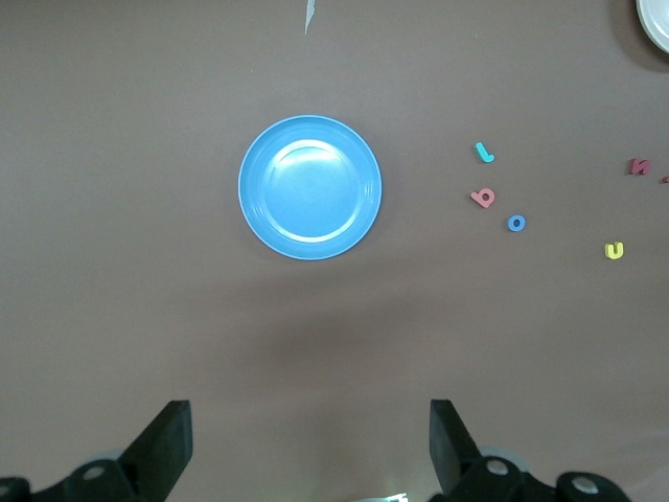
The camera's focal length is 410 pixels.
How far must I translate sideways so my jaws align with the blue plate near (309,175) in centimetres? A rough figure will do. Format: JSON Count right as positive.
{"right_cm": -3}
Per the end effector's camera, does it need to go up or down to point at the blue plate near (309,175)? Format: JSON
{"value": "up"}
What's the approach distance from the fingertips to the blue plate near (309,175) in centimetres? A rough figure will do. Format: JSON
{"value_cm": 42}
